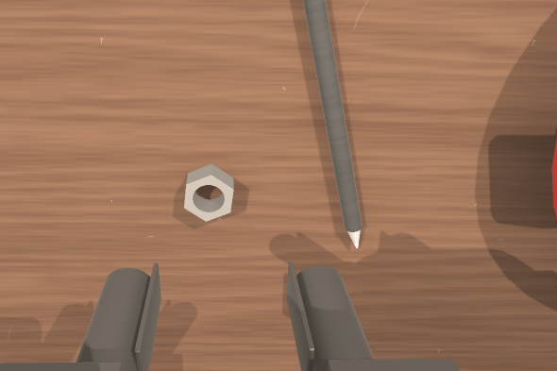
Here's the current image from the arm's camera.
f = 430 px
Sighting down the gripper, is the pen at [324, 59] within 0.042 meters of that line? No.
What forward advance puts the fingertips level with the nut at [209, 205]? Roughly 6.8 centimeters.
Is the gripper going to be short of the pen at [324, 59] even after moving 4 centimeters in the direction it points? Yes.
